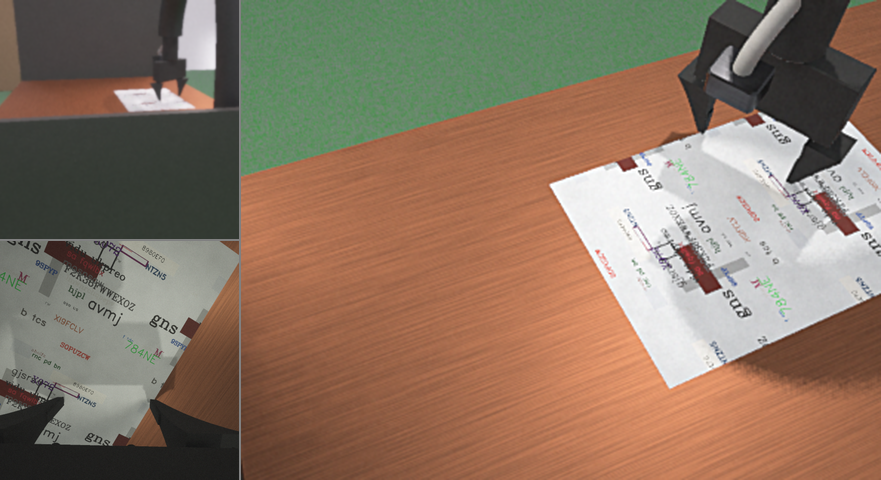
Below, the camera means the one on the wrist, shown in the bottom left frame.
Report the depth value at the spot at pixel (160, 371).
12.4 centimeters
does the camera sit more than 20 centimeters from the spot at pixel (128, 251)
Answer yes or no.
No
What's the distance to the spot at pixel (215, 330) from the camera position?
11.9 centimeters
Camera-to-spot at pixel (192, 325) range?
11.7 centimeters
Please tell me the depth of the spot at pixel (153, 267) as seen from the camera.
10.8 centimeters
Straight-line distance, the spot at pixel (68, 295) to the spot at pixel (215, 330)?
14.3 centimeters
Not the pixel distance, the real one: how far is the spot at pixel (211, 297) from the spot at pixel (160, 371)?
8.4 centimeters
